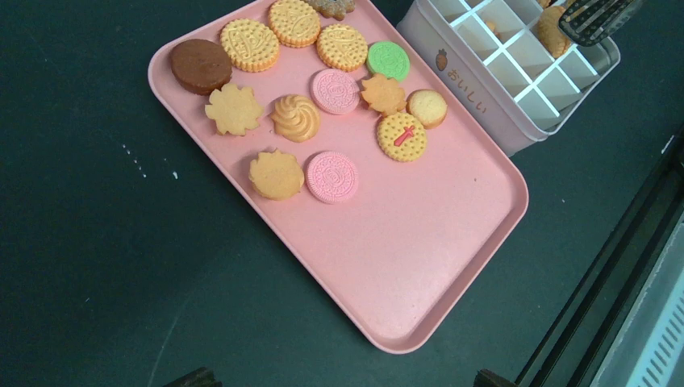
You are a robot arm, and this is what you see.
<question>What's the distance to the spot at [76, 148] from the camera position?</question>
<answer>About 24.4 cm.</answer>
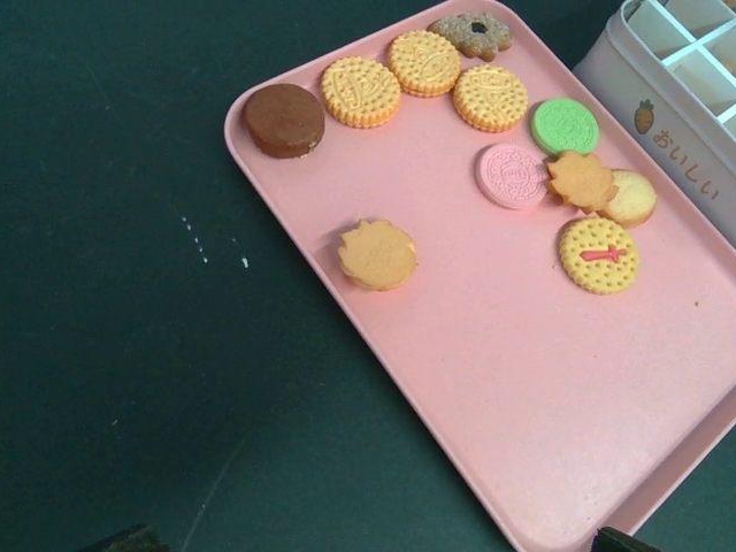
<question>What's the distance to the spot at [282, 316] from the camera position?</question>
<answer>About 26.0 cm.</answer>
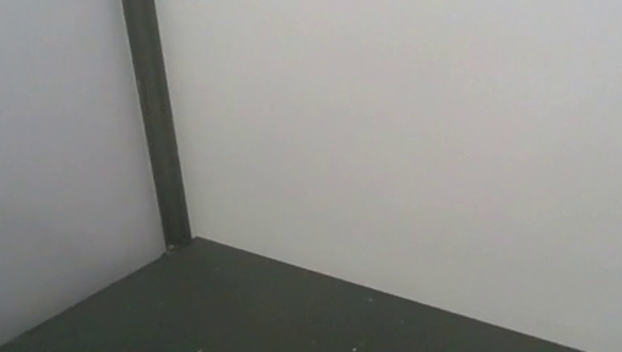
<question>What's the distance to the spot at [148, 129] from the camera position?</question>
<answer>About 85.6 cm.</answer>
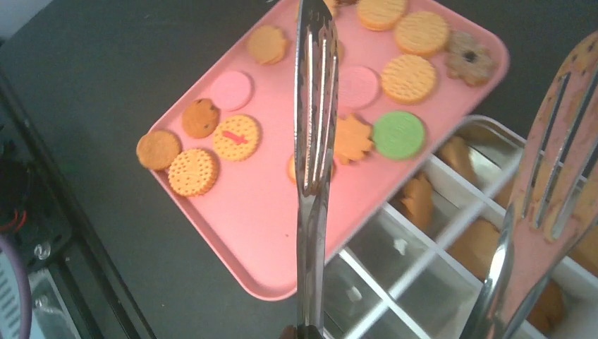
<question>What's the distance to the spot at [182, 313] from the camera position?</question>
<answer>About 27.1 cm.</answer>
